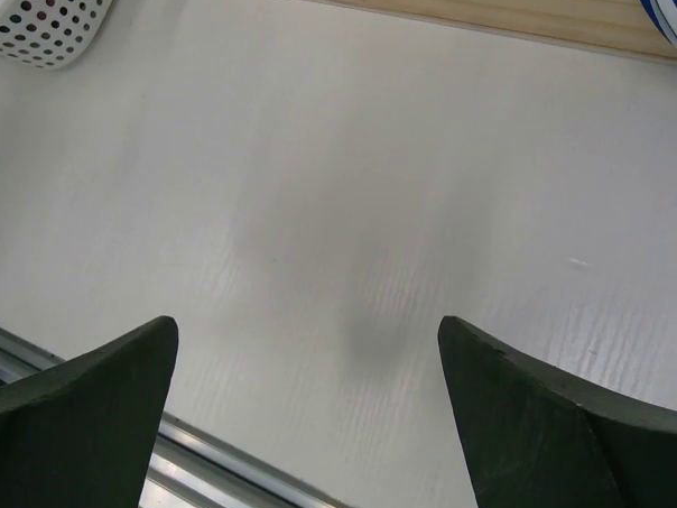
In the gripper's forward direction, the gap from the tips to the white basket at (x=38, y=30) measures 25.4 centimeters.
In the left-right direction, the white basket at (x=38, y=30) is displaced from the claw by 19.8 centimeters to the left.
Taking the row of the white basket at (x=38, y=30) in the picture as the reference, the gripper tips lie below it.
